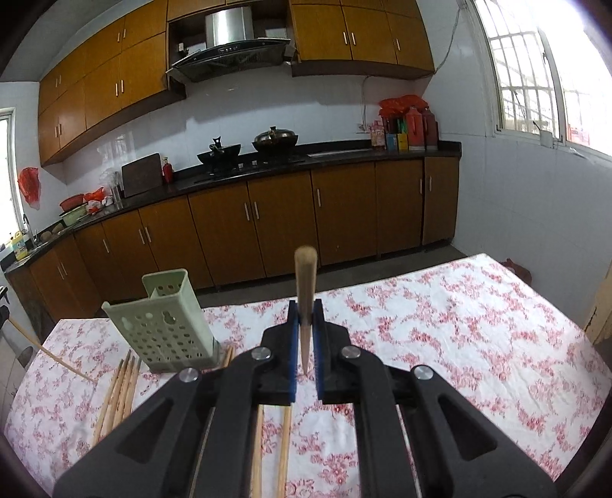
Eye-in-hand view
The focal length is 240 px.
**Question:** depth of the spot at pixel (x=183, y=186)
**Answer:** It's 51.7 in away.

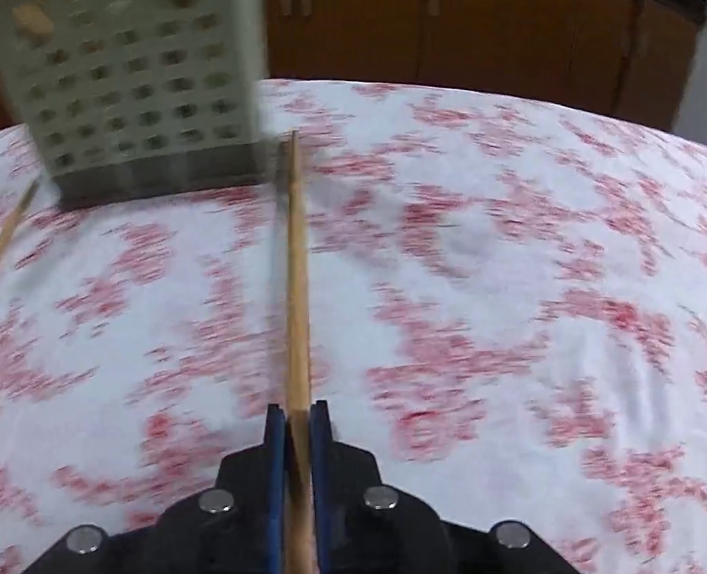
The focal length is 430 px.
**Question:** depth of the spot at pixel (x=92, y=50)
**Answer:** It's 5.5 in away.

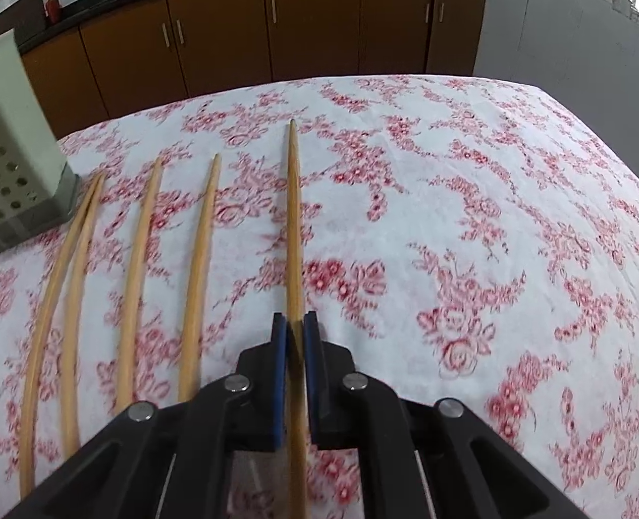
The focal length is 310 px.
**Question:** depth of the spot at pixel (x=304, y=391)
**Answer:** It's 4.5 in away.

